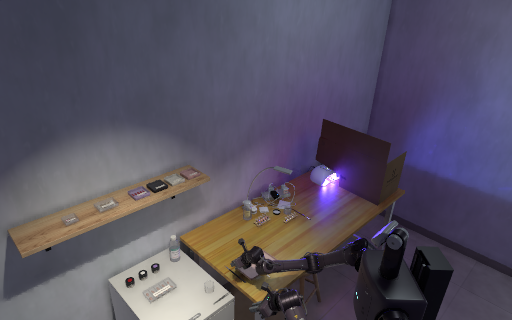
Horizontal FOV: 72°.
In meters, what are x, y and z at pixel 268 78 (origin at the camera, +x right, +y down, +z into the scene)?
(0.080, -0.523, 2.250)

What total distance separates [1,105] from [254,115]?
135.7cm

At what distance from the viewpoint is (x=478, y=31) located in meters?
2.64

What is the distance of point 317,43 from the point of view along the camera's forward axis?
2.49 metres

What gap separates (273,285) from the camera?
1.81 metres

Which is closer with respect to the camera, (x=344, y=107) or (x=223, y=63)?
(x=223, y=63)

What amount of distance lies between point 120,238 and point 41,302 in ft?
1.45

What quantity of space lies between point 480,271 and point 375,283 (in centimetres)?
230.7

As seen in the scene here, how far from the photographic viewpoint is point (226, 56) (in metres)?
1.95

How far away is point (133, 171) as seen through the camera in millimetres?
1777

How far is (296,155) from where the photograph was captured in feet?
9.14

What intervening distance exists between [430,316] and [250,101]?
147.3cm

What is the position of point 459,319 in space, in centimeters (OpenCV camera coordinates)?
(149.1, 116.9, 256.9)

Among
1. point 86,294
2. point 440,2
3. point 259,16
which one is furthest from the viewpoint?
point 440,2

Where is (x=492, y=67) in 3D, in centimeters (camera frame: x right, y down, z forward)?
(178.3, -69.7, 264.3)

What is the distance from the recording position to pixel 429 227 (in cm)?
337.7

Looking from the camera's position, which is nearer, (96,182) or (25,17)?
(25,17)

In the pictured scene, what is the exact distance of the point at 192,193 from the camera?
2.12m

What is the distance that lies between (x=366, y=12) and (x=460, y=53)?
80.6 cm

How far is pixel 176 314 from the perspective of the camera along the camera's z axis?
1694 millimetres

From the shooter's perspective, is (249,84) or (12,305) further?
(249,84)

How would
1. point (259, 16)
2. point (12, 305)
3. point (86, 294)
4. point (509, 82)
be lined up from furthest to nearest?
point (509, 82) > point (259, 16) > point (86, 294) > point (12, 305)

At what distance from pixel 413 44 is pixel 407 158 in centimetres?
103.4
